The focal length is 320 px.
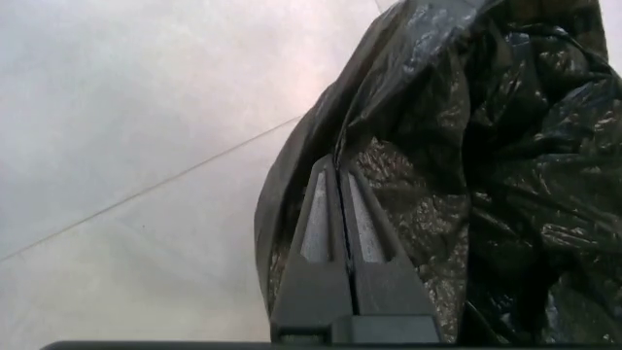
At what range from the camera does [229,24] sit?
419mm

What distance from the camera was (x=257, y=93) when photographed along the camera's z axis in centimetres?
42.6

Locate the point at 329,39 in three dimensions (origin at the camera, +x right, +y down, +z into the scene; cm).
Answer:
(3.2, -19.8, 46.1)

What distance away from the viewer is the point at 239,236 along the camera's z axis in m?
0.41

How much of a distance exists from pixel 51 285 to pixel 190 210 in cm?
17.8

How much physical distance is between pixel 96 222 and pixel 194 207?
11.5 cm

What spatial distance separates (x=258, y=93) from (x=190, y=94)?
8.7cm

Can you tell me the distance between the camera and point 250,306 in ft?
1.35

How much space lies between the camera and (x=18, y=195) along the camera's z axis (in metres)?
0.36

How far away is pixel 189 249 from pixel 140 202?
3.26 inches

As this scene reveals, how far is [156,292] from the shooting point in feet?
1.28

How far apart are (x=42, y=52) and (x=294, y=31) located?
30.9 cm

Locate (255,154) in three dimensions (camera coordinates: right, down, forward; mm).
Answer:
(-70, -29, 420)

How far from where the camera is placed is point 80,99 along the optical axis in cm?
37.6

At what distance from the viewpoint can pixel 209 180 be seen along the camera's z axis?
16.03 inches

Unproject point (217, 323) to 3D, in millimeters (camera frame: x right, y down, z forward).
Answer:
(-117, 189, 405)

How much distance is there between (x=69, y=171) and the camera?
1.227 feet

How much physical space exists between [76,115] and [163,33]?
0.14m
